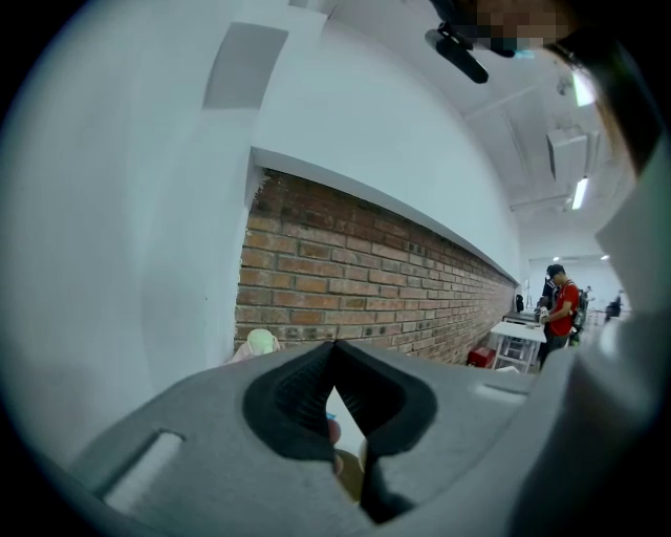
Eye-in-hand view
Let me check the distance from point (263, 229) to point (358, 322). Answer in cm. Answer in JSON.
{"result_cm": 49.3}
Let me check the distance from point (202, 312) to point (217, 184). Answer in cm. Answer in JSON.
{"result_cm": 24.7}
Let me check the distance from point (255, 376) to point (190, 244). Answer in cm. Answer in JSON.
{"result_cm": 27.6}
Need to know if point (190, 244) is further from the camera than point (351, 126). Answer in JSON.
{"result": false}
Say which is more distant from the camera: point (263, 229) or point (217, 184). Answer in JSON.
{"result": "point (263, 229)"}
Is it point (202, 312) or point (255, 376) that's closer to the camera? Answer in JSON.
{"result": "point (255, 376)"}
